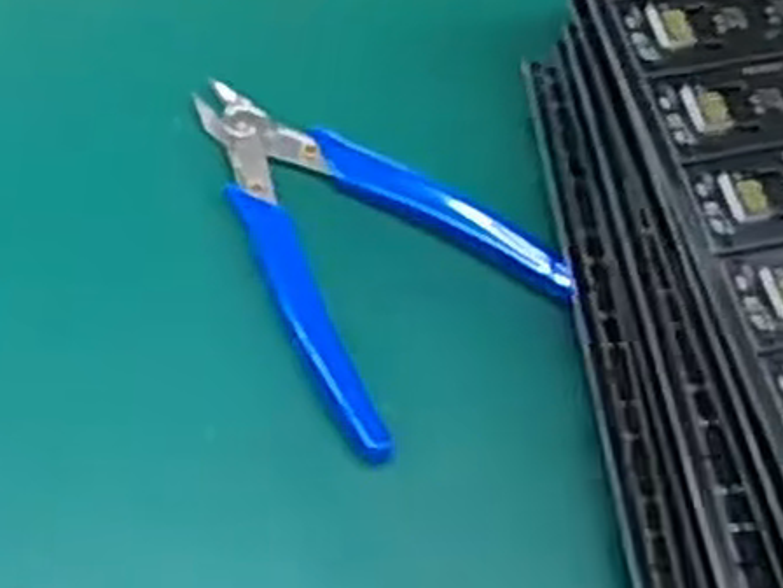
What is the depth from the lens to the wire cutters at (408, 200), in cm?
37.4
